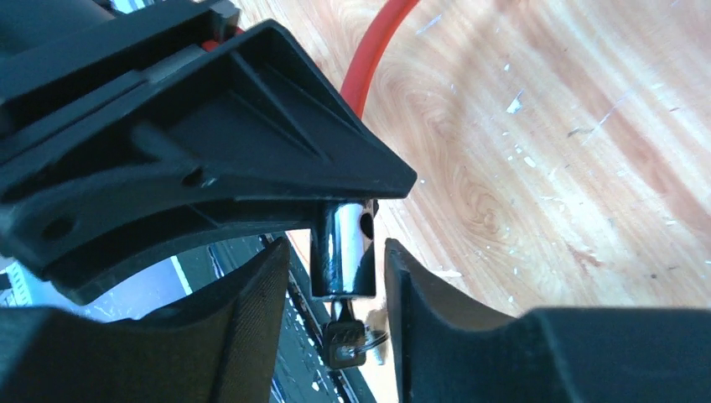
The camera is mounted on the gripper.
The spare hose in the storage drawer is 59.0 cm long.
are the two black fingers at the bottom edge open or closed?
They're open, with a gap between the tips.

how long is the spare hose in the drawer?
The spare hose is 59.0 cm long.

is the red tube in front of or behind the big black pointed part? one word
Behind

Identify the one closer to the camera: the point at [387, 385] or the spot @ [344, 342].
the spot @ [344, 342]

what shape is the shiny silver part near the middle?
Roughly a cylinder

